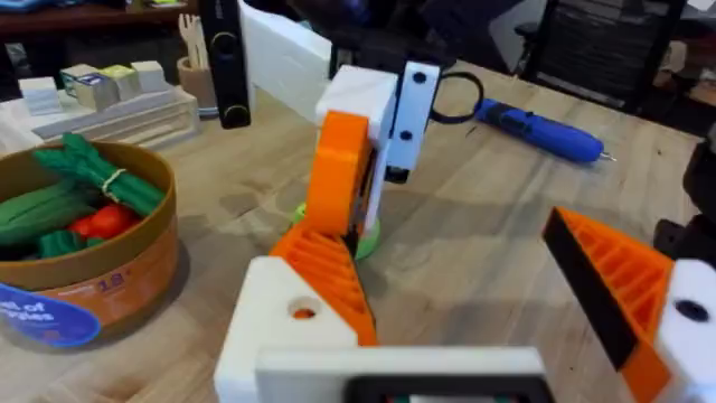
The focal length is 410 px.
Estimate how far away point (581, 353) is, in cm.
34.6
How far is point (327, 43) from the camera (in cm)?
26.6
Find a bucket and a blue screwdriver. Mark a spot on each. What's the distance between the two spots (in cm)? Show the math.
Bucket: at (101, 263), depth ≈ 24.9 cm
Blue screwdriver: at (537, 127), depth ≈ 63.3 cm
Difference in the image plane ≈ 46.6 cm
Depth difference = 63.3 - 24.9 = 38.4 cm
Total distance = √(difference in the image plane² + depth difference²) = √(46.6² + 38.4²) = 60.4 cm
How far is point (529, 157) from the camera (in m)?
0.620
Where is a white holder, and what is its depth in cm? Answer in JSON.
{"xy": [132, 123], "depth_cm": 48.7}
